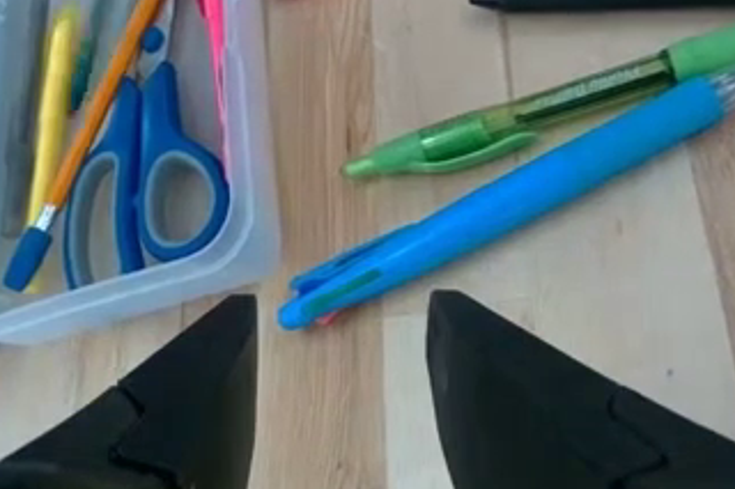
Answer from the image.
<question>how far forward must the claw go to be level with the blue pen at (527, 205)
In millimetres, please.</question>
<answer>Roughly 91 millimetres ahead of the tips.</answer>
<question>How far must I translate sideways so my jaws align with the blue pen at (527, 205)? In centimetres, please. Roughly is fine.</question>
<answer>6 centimetres to the right, more or less.</answer>
